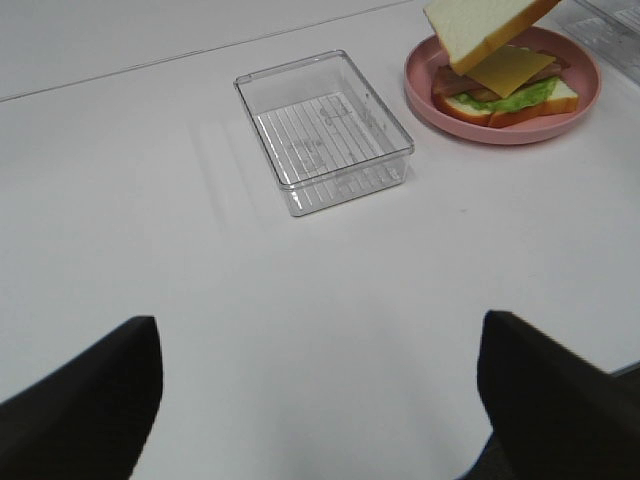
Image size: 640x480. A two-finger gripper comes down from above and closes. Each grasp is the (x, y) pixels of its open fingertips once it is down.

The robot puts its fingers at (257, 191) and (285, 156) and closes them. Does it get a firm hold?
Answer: Yes

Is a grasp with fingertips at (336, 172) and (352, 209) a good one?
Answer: Yes

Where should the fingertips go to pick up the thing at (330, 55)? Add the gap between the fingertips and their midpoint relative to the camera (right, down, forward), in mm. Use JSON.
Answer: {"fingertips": [[239, 159], [284, 149]], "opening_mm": 49, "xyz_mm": [-59, -67, 518]}

